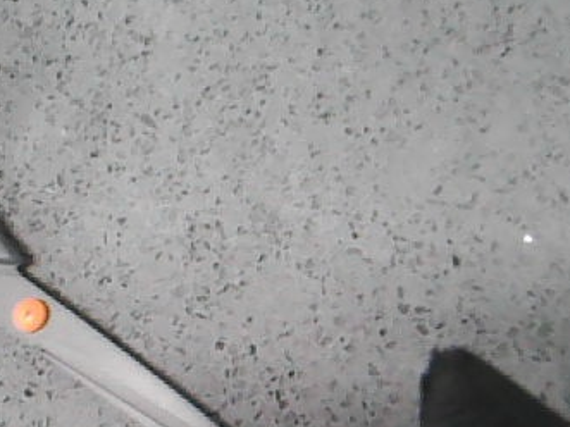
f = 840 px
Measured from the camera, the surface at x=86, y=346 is 23 cm away.
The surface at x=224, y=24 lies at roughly 27 cm from the camera.
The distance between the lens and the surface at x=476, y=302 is 23 cm.
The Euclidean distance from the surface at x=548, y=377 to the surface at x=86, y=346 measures 12 cm.
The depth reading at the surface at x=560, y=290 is 23 cm.
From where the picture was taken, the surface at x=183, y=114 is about 26 cm away.
